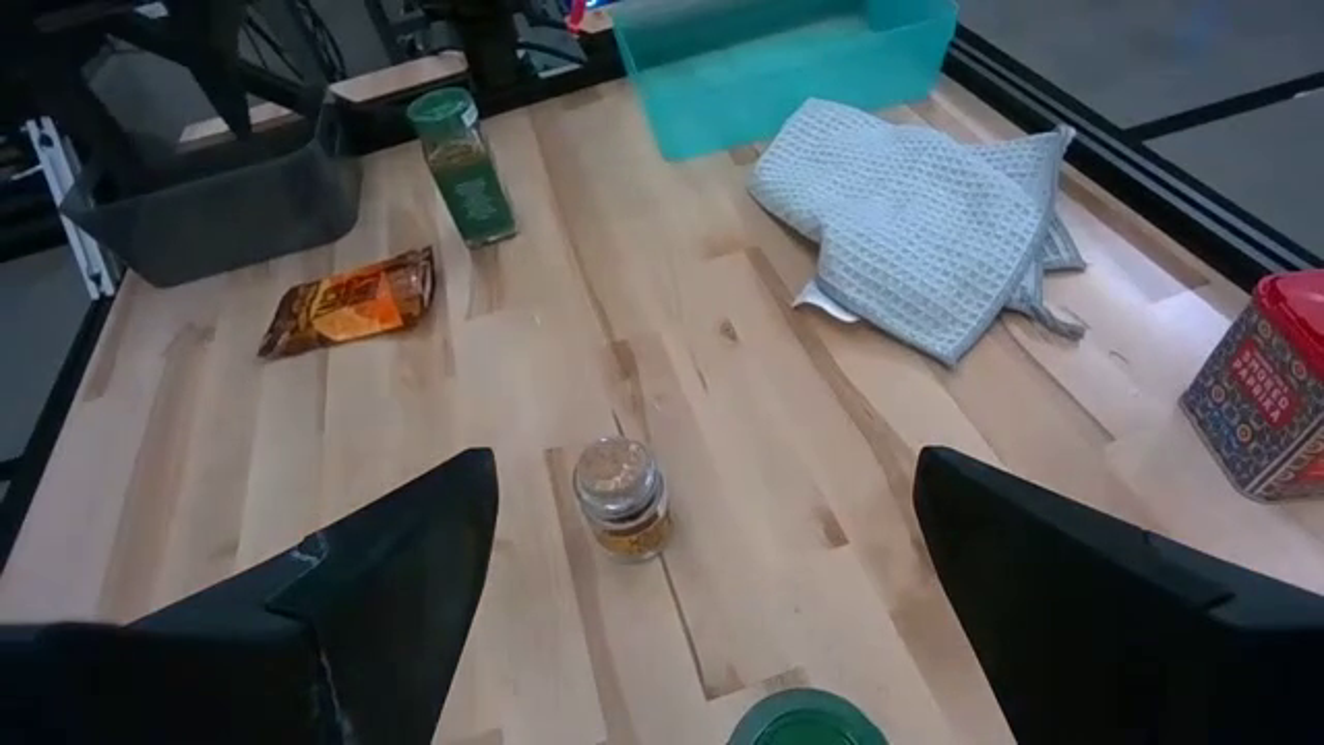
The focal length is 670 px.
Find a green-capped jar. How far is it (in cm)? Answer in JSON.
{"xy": [443, 112], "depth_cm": 44.3}
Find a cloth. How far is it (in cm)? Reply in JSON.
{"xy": [921, 207], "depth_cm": 42.9}
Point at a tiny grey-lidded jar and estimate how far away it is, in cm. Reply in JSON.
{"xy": [617, 474], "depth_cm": 29.5}
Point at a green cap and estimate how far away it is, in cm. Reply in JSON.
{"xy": [801, 714], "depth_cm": 17.7}
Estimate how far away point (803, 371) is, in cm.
39.1
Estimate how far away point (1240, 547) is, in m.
0.291
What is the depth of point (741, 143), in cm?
55.6
